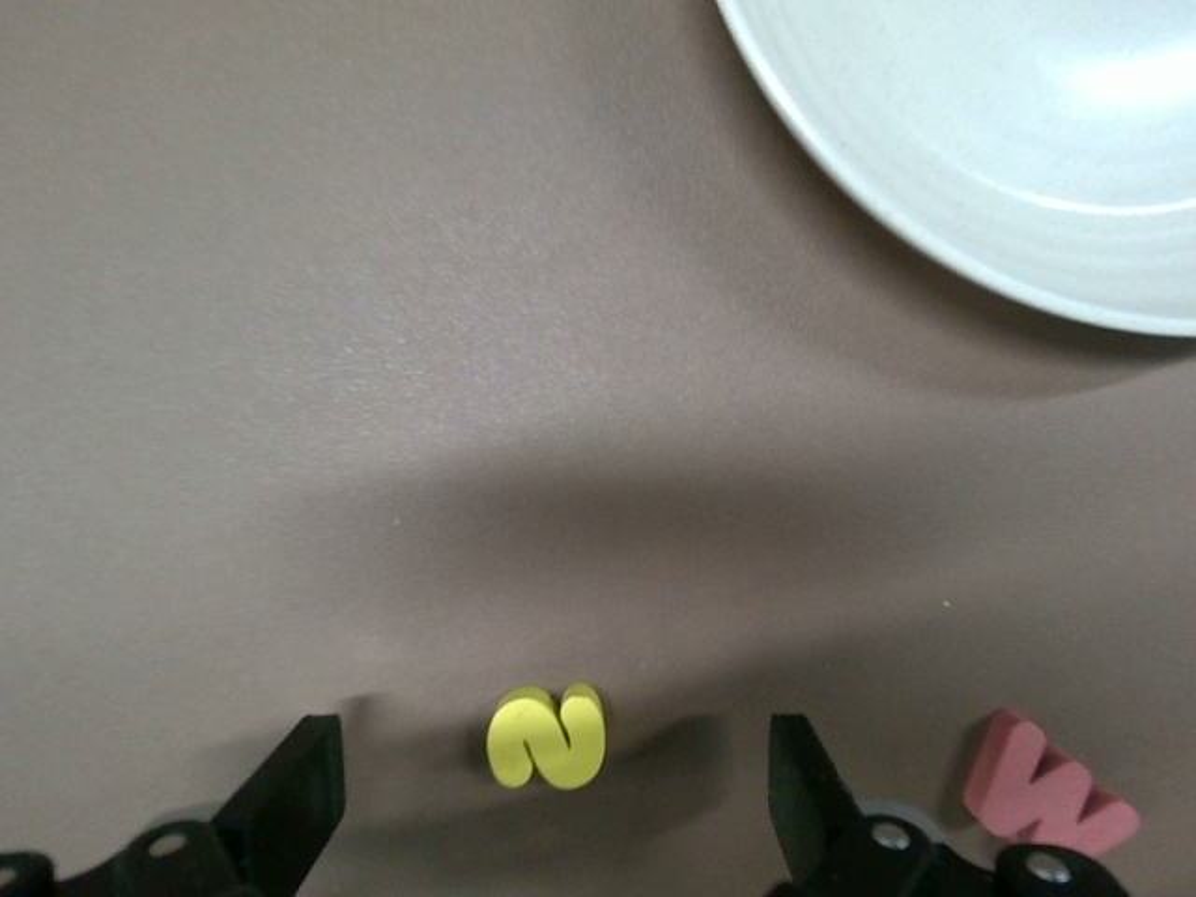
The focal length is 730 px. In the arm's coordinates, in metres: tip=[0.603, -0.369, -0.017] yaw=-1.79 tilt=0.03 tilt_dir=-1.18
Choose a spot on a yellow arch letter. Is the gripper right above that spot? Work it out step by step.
Yellow arch letter: at (529, 737)
Spot straight below the gripper: (558, 730)
Error right in the picture ≈ -0.005 m
Error up in the picture ≈ 0.005 m
Picture right, in the arm's axes = (cos(yaw), sin(yaw)) = (cos(-1.79), sin(-1.79)) = (-0.217, -0.976)
Picture up, in the arm's axes = (-sin(yaw), cos(yaw)) = (0.976, -0.217)
Move = error right · picture right + error up · picture up = -0.005 · (-0.217, -0.976) + 0.005 · (0.976, -0.217) = (0.006, 0.004) m
New position = tip + move = (0.603, -0.369) + (0.006, 0.004) = (0.609, -0.365) m
Distance to move = √(0.006² + 0.004²) = 0.007 m
Lined up (within 0.02 m)? 0.007 < 0.02, so yes
